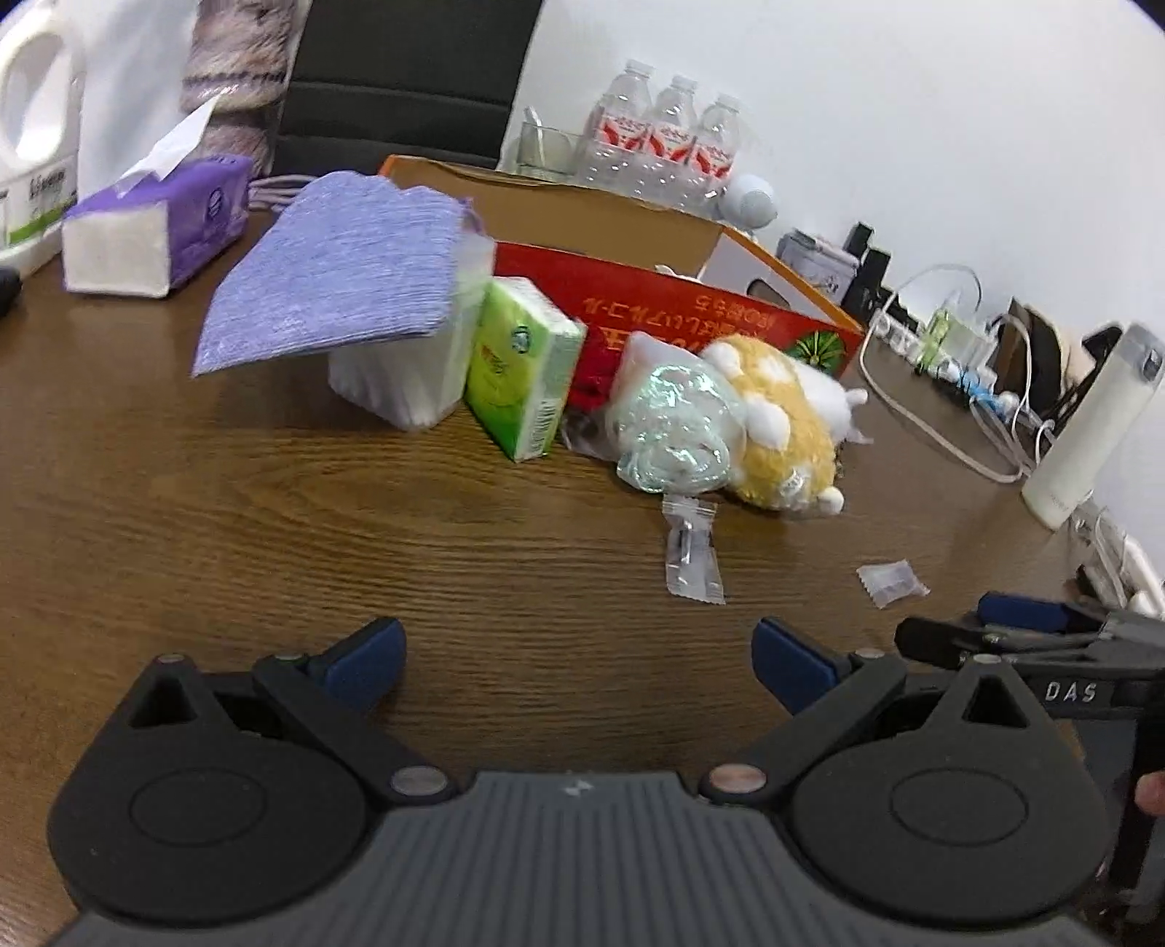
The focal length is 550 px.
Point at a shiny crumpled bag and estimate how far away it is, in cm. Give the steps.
Pixel: (674, 430)
Edge pixels: (653, 493), (698, 358)
Size in the image = √((698 − 653)² + (493 − 358)²) = 142 px
True size ≈ 6.1 cm
Distance from the camera = focal length × true size / size in the image = 550 × 6.1 / 142 = 23.6 cm
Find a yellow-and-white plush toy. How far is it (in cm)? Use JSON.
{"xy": [780, 423], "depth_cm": 22.3}
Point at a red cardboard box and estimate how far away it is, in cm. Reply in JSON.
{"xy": [700, 307], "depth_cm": 28.6}
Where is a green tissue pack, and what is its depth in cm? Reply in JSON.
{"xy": [521, 368], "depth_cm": 20.5}
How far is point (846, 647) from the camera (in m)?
0.20
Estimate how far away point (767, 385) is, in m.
0.25
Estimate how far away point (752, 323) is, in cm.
30.1
